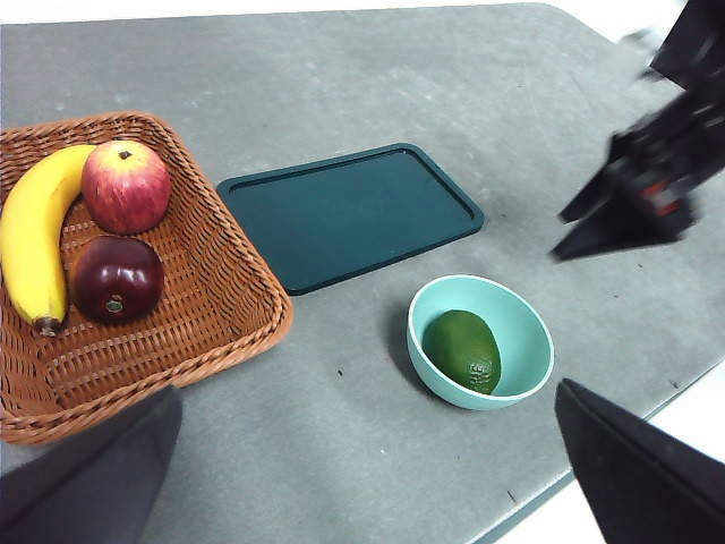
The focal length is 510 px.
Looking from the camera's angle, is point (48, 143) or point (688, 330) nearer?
point (48, 143)

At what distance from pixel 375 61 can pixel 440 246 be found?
39.1 cm

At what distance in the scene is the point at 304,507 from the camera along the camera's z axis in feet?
1.14

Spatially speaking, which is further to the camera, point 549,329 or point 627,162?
point 549,329

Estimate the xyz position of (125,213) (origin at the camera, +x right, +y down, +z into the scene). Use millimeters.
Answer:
(-203, -49, 427)

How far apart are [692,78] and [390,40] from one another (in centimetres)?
61.3

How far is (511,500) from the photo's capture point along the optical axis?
381 mm

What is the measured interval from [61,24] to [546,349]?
2.377ft

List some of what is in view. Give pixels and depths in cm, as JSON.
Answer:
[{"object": "red apple", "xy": [126, 188], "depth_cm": 41.7}, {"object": "banana", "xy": [31, 234], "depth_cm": 38.9}, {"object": "dark maroon fruit", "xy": [114, 277], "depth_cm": 36.6}]

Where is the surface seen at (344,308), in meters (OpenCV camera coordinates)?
(-0.024, 0.033, 0.468)

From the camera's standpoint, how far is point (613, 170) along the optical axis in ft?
1.17

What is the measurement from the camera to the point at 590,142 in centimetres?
76.7

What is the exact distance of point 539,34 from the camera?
1011 mm

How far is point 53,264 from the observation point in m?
0.38

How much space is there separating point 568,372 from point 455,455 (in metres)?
0.15

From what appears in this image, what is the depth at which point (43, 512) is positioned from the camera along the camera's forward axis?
78 mm

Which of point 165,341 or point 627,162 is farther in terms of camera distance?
point 165,341

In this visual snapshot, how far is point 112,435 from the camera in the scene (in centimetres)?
9.6
